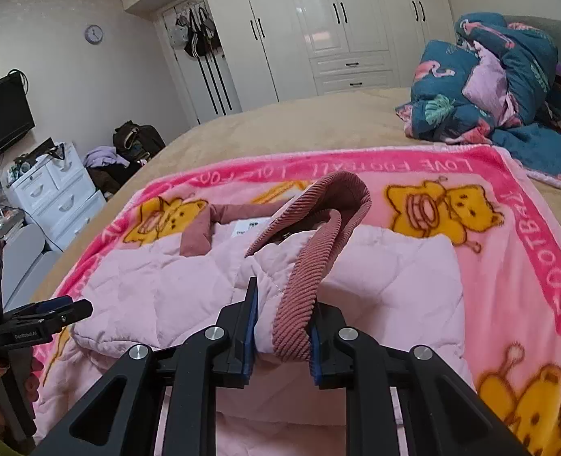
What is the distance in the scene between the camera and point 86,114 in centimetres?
152.7

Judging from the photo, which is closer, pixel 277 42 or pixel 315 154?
pixel 315 154

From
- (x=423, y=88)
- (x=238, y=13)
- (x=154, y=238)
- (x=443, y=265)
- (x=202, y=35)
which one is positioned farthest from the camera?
(x=202, y=35)

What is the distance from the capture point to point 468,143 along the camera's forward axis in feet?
1.62

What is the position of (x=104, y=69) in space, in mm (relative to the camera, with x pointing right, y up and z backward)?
(-1752, 1555, -1616)

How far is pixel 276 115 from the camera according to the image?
1.18 m

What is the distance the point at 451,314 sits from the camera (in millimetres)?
181

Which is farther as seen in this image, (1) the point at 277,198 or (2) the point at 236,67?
(2) the point at 236,67

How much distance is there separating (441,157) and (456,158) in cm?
4.2

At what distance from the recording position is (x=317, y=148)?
712 millimetres

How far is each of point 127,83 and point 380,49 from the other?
2.62m

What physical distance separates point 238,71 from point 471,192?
2.46m

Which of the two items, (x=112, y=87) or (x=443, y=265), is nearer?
(x=443, y=265)

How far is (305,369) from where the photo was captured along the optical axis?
17.2cm

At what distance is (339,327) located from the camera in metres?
0.08

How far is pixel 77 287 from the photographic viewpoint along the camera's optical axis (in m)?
0.42

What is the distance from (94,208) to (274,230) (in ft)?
5.72

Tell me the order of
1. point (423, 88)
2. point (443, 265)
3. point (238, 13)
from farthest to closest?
point (238, 13) → point (423, 88) → point (443, 265)

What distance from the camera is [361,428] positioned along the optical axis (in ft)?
0.13

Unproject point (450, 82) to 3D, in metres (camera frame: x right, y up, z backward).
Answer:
(0.521, 0.442, -0.531)

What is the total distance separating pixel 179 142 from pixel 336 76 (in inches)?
66.89

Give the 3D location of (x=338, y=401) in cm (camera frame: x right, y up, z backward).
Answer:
(4.5, -13.8, -15.8)

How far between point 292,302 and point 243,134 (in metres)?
1.06
